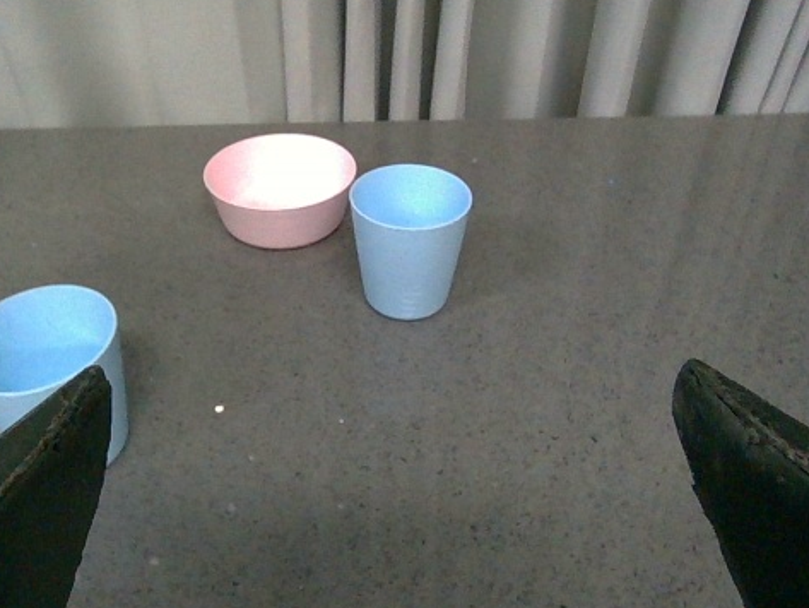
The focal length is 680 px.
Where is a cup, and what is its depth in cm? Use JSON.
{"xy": [411, 208], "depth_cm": 46.6}
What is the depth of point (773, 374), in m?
0.401
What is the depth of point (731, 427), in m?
0.086
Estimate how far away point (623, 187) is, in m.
0.588
